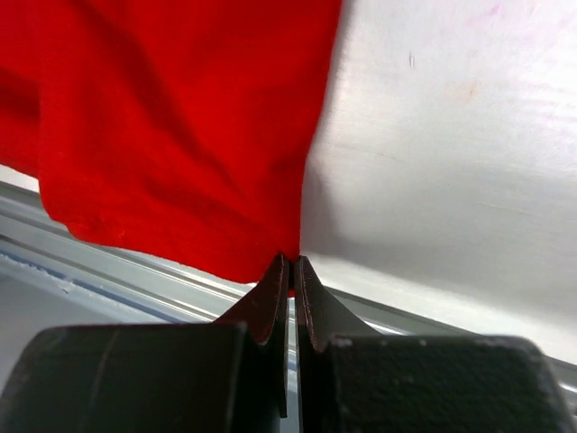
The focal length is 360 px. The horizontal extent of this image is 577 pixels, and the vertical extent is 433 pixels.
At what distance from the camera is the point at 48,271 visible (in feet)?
0.871

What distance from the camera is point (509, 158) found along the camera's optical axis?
11.1cm

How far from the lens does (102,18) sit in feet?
0.415

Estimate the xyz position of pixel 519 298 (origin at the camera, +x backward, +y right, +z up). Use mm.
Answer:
(-138, 88, -30)

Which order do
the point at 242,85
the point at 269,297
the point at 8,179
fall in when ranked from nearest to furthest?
the point at 269,297
the point at 242,85
the point at 8,179

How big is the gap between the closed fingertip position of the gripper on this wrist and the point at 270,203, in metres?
0.028

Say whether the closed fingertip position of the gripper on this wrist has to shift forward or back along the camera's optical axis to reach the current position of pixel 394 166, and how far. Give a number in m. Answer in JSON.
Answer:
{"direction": "back", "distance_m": 0.023}

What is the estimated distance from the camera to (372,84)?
113 mm

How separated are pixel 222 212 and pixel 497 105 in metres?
0.108

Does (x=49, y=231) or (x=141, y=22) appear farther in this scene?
(x=49, y=231)

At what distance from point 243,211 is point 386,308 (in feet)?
0.264

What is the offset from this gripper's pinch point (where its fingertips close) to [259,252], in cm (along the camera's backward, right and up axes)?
(-0.9, -1.5, 0.5)

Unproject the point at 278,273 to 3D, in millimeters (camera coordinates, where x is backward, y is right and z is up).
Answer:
(-120, -6, -17)

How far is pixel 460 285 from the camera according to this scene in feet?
0.474

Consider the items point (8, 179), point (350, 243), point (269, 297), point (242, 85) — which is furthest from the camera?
point (8, 179)

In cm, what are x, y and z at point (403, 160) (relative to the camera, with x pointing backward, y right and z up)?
(-12.4, 3.8, 2.2)

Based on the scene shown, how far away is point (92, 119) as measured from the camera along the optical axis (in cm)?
14.8

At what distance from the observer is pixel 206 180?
0.146 metres

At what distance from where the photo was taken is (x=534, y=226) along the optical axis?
0.120 m

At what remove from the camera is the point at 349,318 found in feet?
0.281

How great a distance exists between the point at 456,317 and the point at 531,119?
8.8cm

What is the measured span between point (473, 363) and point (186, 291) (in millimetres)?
203

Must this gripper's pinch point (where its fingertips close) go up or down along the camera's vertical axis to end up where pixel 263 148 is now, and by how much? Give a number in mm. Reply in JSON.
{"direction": "up", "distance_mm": 45}

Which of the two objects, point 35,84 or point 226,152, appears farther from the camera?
point 35,84

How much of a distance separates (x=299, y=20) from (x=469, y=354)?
103 mm

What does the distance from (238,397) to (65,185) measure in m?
0.172

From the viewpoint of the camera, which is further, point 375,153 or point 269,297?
point 375,153
